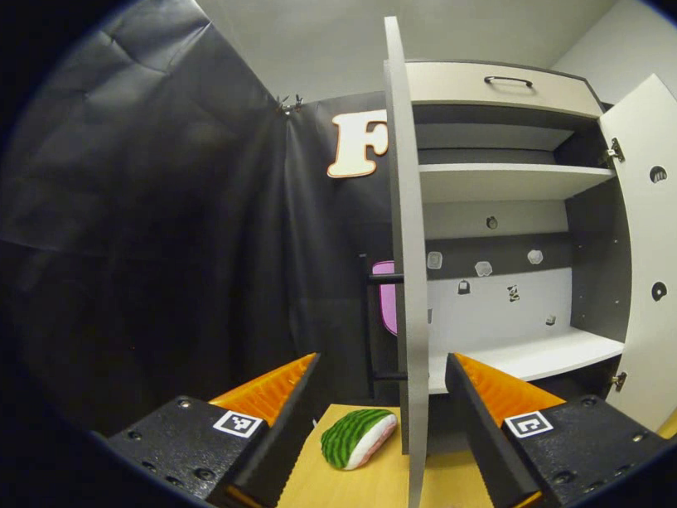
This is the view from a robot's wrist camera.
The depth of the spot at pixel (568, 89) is 30.0 cm.
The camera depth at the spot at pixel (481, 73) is 36.4 cm.
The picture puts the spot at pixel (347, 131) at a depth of 87.8 cm.
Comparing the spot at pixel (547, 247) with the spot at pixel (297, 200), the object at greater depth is the spot at pixel (297, 200).
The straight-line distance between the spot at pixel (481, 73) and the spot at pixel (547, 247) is 54.7 cm.
